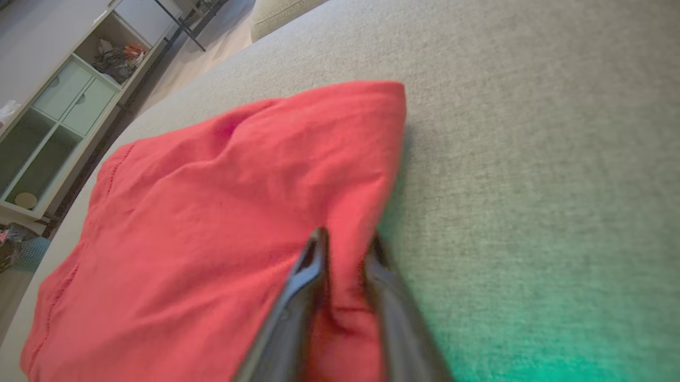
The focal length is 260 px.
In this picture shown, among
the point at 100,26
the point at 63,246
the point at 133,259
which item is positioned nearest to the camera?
the point at 133,259

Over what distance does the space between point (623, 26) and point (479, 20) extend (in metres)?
0.052

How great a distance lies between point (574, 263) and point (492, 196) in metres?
0.027

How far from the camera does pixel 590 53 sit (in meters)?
0.082

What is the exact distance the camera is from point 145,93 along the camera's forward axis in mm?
2077

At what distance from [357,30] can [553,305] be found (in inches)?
6.77

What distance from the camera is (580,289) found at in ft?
0.201

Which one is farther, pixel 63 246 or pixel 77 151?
pixel 77 151

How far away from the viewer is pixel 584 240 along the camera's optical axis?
0.211 ft

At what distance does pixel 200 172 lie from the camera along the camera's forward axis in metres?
0.116

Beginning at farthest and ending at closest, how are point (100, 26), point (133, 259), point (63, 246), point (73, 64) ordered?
point (100, 26), point (73, 64), point (63, 246), point (133, 259)

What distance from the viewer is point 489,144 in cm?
8.6

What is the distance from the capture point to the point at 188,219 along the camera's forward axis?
10.8 cm

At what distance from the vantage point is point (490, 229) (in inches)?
2.99

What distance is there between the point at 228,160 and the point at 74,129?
2231 millimetres

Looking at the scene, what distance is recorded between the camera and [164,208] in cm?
11.5

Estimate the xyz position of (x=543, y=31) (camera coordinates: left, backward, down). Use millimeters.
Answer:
(-77, -95, -69)

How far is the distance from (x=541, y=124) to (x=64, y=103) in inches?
93.10

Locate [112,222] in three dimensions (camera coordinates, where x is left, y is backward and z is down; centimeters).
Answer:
(12.3, -13.8, 0.5)

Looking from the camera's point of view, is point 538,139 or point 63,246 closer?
point 538,139

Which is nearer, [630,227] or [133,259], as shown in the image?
[630,227]

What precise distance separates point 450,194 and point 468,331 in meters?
0.041

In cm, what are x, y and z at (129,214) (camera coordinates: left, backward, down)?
(11.0, -13.4, 0.1)
